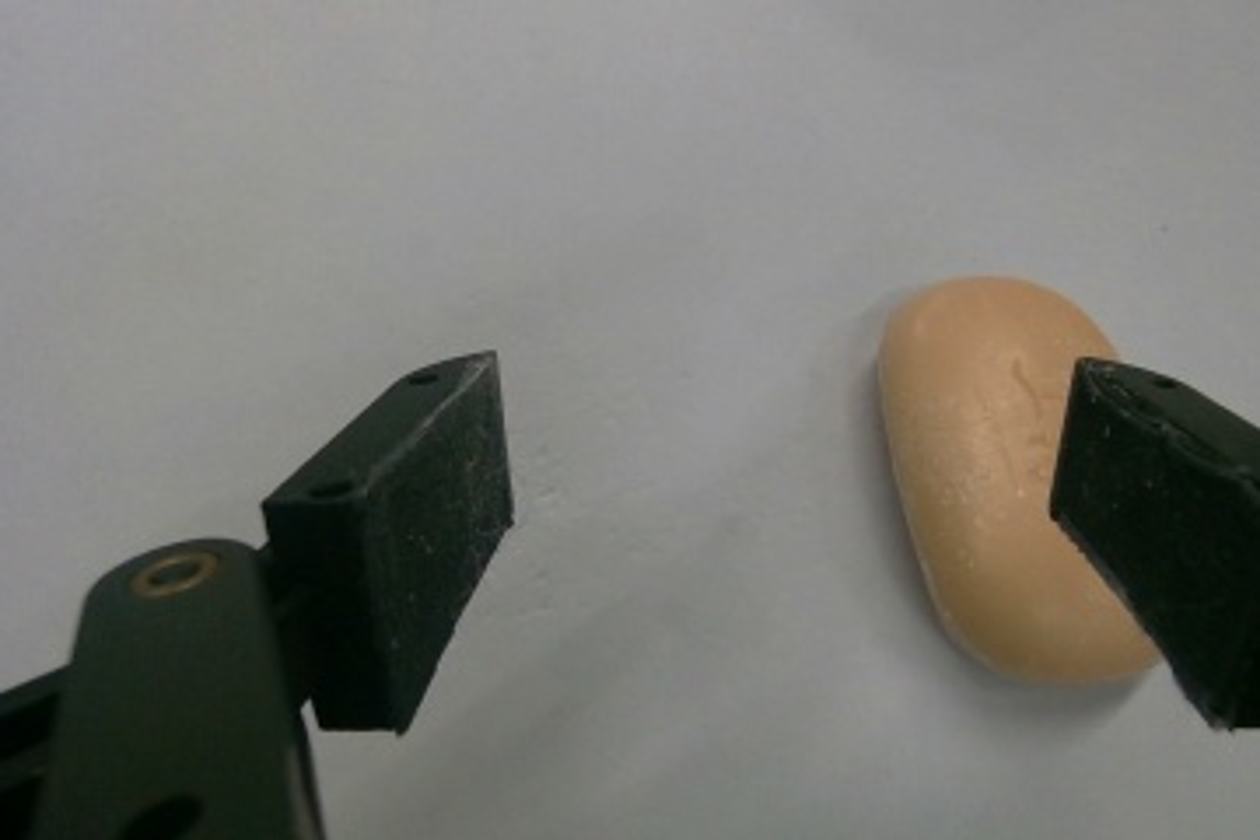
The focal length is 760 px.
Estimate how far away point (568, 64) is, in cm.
22.5
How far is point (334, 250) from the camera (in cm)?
18.4
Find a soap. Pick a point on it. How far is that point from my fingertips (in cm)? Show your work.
Where the fingertips would meet: pixel (768, 387), depth ≈ 10.8 cm
Soap: pixel (988, 337), depth ≈ 16.2 cm
Forward = object depth - fingertip depth = 16.2 - 10.8 = 5.4 cm
Right of the fingertips ≈ 4.9 cm
Down from the fingertips ≈ -1.3 cm
Distance = √(forward² + right² + down²) = √(5.4² + 4.9² + (-1.3)²) = 7.4 cm
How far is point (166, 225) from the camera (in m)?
0.181
